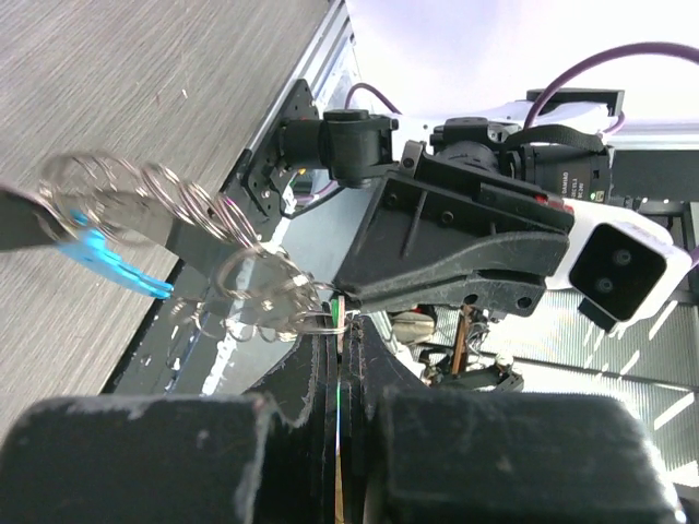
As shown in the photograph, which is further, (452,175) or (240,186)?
(240,186)

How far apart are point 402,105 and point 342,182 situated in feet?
1.33

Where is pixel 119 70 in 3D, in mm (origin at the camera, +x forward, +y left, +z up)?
(336, 183, 153)

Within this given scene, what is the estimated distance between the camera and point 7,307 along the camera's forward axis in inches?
10.91

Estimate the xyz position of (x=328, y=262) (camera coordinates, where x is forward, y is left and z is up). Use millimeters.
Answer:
(734, 38, 3)

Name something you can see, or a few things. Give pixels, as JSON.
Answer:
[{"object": "keyring", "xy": [203, 203]}]

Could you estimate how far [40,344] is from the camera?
299 millimetres

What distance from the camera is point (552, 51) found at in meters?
0.68

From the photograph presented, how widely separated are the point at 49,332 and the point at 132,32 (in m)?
0.24

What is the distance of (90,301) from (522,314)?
0.31 meters

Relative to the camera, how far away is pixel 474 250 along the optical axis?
0.20 m

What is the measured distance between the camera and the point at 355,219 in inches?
32.66

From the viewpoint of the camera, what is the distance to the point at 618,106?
18.72 inches

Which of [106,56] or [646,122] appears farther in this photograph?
[646,122]

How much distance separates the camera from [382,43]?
74.6 centimetres

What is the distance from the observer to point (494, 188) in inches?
8.57

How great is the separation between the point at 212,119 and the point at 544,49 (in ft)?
1.79

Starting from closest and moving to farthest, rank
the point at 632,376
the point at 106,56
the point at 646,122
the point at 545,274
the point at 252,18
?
the point at 545,274 → the point at 106,56 → the point at 252,18 → the point at 646,122 → the point at 632,376
